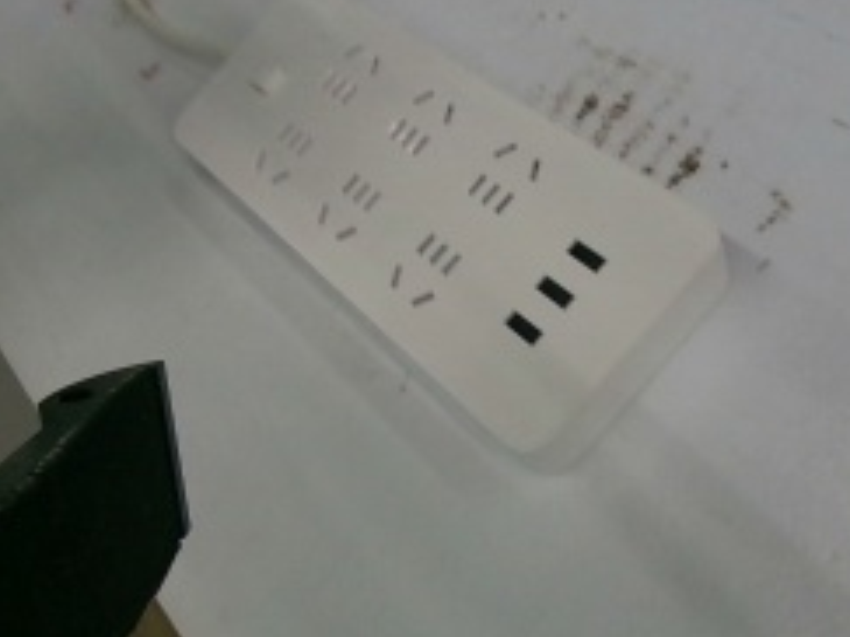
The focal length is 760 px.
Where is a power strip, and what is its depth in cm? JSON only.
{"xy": [449, 208], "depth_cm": 24.6}
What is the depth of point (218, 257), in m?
0.320
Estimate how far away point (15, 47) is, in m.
0.430
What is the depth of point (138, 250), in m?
0.340
